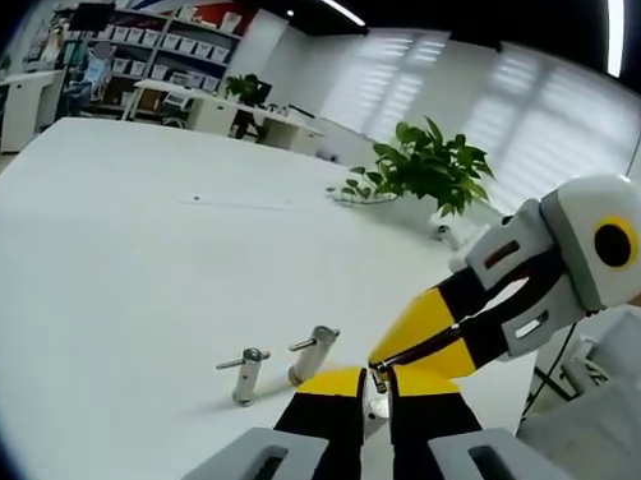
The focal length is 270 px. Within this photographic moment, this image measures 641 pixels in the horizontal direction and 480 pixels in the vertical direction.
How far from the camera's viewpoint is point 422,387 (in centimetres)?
8.0

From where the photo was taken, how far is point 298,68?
16.065 feet

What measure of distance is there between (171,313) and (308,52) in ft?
19.50

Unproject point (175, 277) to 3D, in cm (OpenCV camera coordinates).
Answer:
(-17.0, 4.1, 27.9)

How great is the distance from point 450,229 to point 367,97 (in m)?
3.11

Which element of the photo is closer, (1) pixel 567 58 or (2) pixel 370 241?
(2) pixel 370 241

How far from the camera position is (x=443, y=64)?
8.004 ft

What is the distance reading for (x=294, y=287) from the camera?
13.91 inches

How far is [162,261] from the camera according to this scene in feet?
0.95

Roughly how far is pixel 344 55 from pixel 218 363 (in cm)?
490.6

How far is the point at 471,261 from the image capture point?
12.1 centimetres

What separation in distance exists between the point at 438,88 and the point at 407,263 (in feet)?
9.28

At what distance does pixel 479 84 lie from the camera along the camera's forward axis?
210.9 cm

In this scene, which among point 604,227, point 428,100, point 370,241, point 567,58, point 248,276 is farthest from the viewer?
point 428,100

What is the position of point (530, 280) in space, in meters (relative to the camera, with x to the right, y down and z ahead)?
(0.120, 0.023, 0.120)

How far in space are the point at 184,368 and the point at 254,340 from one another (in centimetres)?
8.1

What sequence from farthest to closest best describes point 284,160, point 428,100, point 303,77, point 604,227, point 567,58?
point 303,77 → point 428,100 → point 567,58 → point 284,160 → point 604,227

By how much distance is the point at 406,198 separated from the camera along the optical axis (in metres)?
0.82

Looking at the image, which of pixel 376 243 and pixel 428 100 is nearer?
pixel 376 243

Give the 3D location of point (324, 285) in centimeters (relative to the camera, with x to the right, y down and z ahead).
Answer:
(0.6, 6.5, 38.6)

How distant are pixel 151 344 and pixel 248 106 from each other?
11.053 ft

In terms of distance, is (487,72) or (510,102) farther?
(487,72)

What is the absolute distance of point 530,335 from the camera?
0.11m
